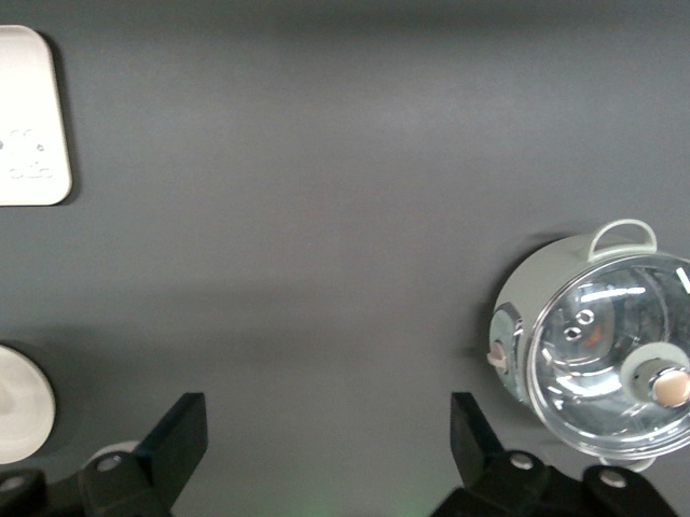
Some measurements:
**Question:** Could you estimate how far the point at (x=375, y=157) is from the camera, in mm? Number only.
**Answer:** 546

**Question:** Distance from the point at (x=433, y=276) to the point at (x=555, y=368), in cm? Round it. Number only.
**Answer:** 19

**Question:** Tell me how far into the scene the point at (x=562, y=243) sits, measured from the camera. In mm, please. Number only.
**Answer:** 526

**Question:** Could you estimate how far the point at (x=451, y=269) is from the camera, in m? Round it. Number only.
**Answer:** 0.58

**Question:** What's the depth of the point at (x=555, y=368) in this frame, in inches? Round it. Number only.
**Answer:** 20

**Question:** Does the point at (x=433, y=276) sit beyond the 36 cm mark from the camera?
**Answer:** Yes

